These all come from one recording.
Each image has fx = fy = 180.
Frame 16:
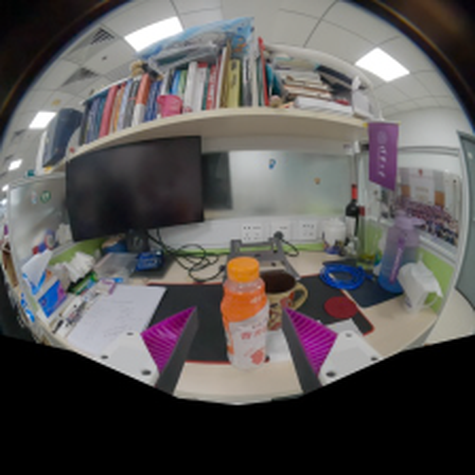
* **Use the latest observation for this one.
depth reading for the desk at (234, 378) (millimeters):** 232
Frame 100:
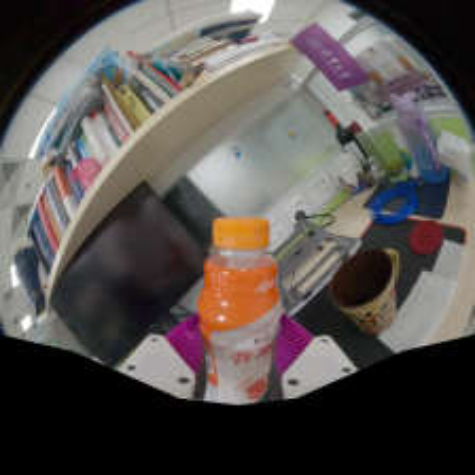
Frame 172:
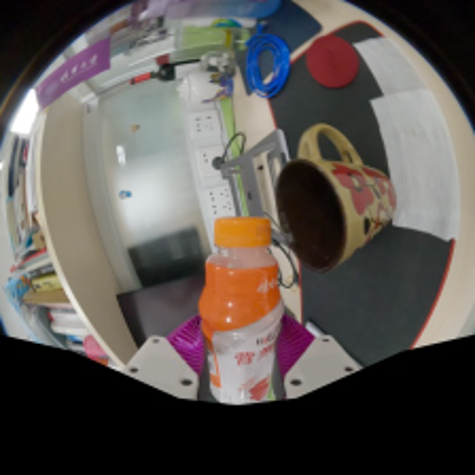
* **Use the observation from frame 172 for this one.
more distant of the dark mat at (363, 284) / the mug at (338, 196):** dark mat
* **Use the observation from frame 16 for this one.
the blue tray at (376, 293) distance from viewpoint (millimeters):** 387
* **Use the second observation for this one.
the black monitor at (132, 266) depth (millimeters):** 443
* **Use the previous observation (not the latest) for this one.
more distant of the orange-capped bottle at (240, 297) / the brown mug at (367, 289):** brown mug
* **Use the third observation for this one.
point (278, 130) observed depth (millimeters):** 272
